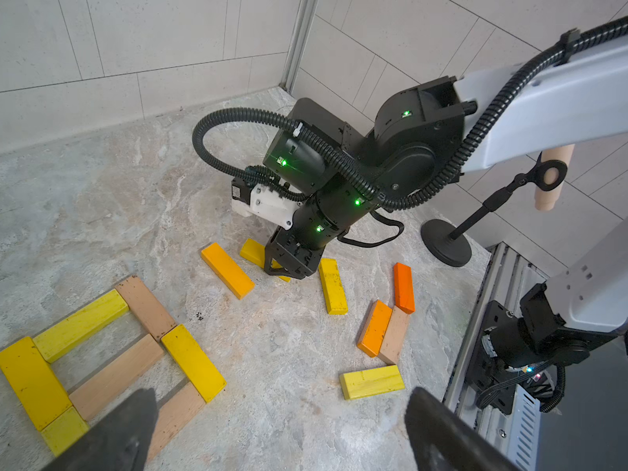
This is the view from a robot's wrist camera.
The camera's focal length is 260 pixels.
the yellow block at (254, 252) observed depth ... 40.7 centimeters
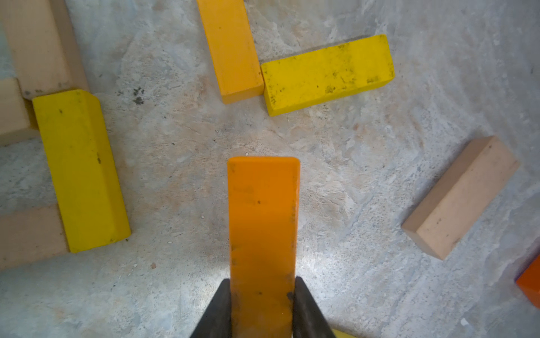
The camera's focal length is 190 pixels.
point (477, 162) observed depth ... 13.3 centimeters
